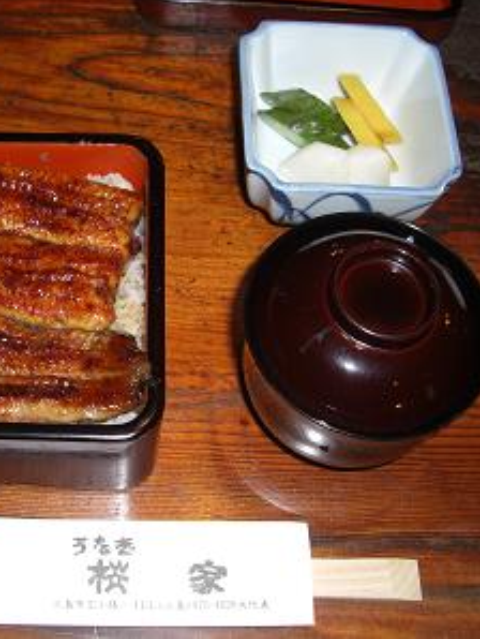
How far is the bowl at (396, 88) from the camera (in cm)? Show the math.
Opposite edges: (241, 123), (455, 123)
Real size ≈ 10.0 cm
Apparent size = 455 − 241 = 214 px
Focal length ≈ 920 px
Depth = focal length × real size / apparent size = 920 × 10.0 / 214 = 43.0 cm
